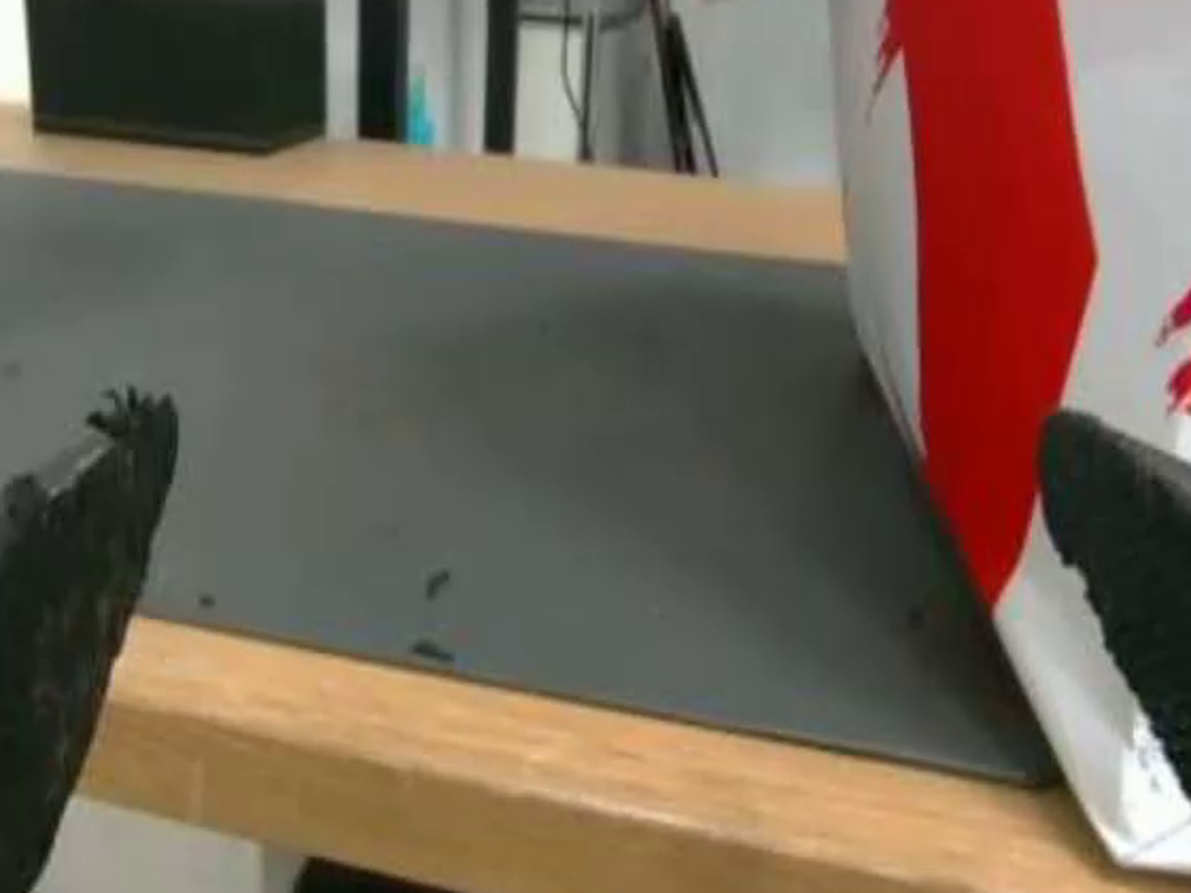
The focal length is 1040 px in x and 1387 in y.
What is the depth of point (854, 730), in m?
0.247
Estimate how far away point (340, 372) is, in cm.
41.6
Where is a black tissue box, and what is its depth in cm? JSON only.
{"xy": [143, 58], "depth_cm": 78.5}
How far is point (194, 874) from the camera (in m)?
1.150
